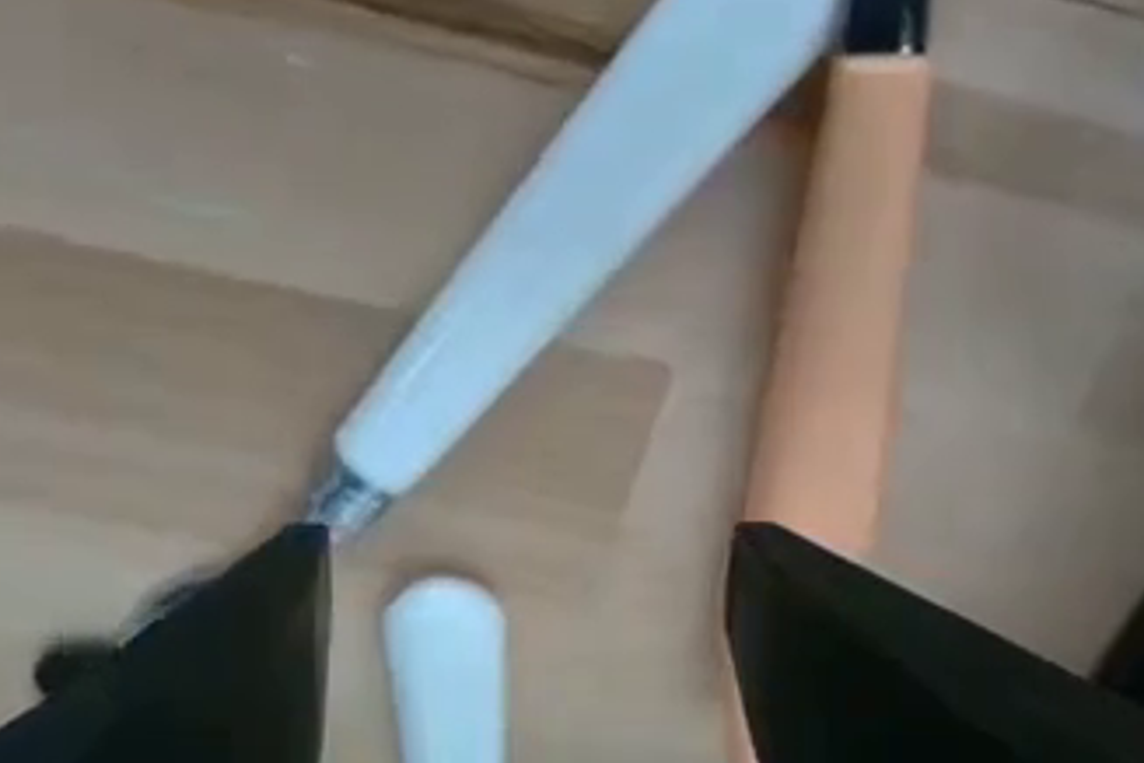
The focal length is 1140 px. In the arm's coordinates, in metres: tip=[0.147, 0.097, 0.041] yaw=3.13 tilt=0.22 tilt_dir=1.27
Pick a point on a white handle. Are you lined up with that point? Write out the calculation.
White handle: at (582, 194)
Where the gripper would land: (552, 349)
Offset right in the image: about 0.003 m
Offset up in the image: about 0.021 m
Image right, in the arm's axes = (cos(yaw), sin(yaw)) = (cos(3.13), sin(3.13)) = (-1.000, 0.012)
Image up, in the arm's axes = (-sin(yaw), cos(yaw)) = (-0.012, -1.000)
Move = offset right * image right + offset up * image up = 0.003 * (-1.000, 0.012) + 0.021 * (-0.012, -1.000) = (-0.003, -0.021) m
Target = tip + move = (0.147, 0.097) + (-0.003, -0.021) = (0.144, 0.076) m
Distance to move = sqrt((-0.003)^2 + (-0.021)^2) = 0.021 m
Lined up (within 0.02 m)? 0.021 >= 0.02, so no
